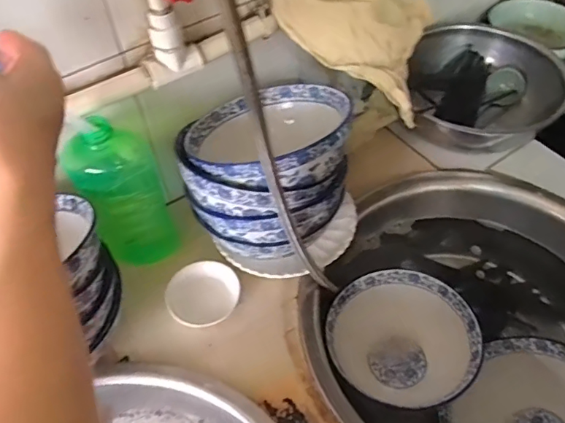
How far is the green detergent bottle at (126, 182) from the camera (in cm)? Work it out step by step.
Endpoints: (83, 119), (164, 258)
Real size ≈ 20.1 cm
Size in the image = sqrt((164 - 83)^2 + (258 - 119)^2) = 161 px
Focal length ≈ 500 px
Depth = focal length * real size / size in the image = 500 * 20.1 / 161 = 62.4 cm
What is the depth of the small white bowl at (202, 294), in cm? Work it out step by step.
Endpoints: (164, 294), (240, 294)
Real size ≈ 9.8 cm
Size in the image = 240 - 164 = 76 px
Depth = focal length * real size / size in the image = 500 * 9.8 / 76 = 64.5 cm
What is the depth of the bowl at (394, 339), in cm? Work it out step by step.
Endpoints: (325, 342), (483, 342)
Real size ≈ 22.0 cm
Size in the image = 483 - 325 = 158 px
Depth = focal length * real size / size in the image = 500 * 22.0 / 158 = 69.6 cm
